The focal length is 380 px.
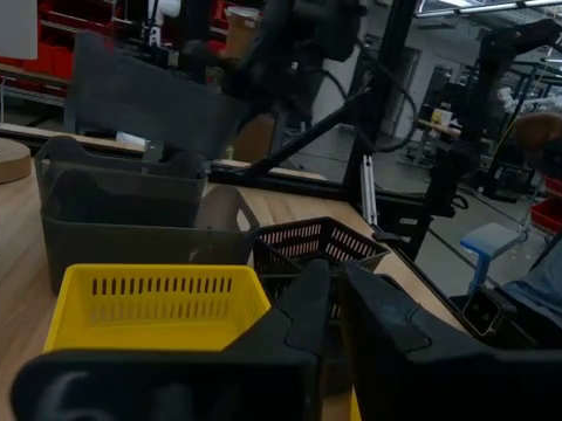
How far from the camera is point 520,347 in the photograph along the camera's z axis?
0.402m

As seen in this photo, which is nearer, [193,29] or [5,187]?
[5,187]

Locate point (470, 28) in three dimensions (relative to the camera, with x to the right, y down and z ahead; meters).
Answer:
(1.959, -1.885, 3.795)

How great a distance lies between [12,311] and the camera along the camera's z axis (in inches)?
13.03

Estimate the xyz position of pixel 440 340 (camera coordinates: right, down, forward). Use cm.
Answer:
(2.6, 2.1, 6.0)

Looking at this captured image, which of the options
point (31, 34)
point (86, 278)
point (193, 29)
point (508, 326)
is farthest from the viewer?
point (193, 29)

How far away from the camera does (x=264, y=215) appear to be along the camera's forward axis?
0.653m

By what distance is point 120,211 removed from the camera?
16.55 inches

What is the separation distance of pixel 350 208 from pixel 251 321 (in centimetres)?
49.9

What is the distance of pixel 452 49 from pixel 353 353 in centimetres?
453.6

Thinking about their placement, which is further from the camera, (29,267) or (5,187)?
(5,187)

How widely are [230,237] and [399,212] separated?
51.1 centimetres

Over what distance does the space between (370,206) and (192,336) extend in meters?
0.479

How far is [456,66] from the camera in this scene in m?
3.878

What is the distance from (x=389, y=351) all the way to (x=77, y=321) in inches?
12.00

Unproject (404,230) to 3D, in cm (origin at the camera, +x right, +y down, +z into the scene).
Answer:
(26.7, 4.4, 80.3)

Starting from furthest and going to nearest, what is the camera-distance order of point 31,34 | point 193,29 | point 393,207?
1. point 393,207
2. point 193,29
3. point 31,34

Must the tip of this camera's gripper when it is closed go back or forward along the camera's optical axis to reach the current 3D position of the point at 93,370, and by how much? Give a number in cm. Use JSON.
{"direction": "back", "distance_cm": 7.4}

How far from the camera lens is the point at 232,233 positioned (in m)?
0.374

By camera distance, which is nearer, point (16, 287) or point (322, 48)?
point (16, 287)

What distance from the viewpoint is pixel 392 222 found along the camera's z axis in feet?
2.593

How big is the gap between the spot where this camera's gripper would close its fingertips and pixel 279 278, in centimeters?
26.5

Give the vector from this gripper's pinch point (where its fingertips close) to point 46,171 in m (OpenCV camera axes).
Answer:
(-0.245, -0.058, 0.272)

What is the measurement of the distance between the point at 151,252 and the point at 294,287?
11.95 inches

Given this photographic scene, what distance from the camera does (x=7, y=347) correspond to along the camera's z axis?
0.969 feet

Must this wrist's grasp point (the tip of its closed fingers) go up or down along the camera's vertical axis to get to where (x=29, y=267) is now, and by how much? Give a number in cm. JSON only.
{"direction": "down", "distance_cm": 3.7}

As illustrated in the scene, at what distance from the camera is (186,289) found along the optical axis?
349 mm
